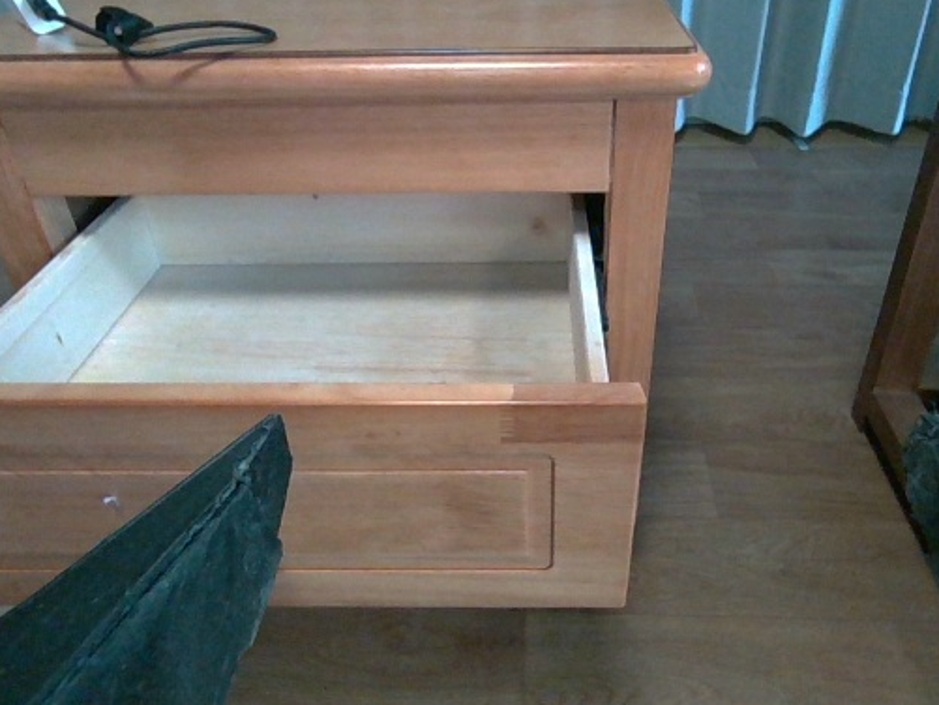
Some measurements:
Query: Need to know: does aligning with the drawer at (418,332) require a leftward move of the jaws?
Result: yes
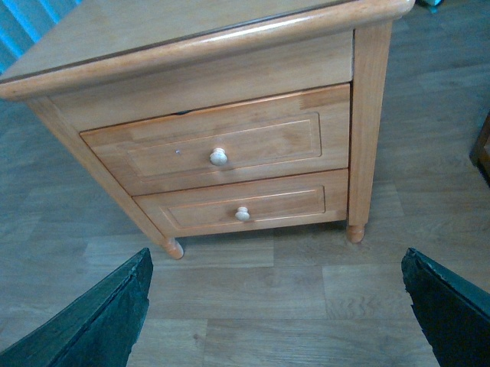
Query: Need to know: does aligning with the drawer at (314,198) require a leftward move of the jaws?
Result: no
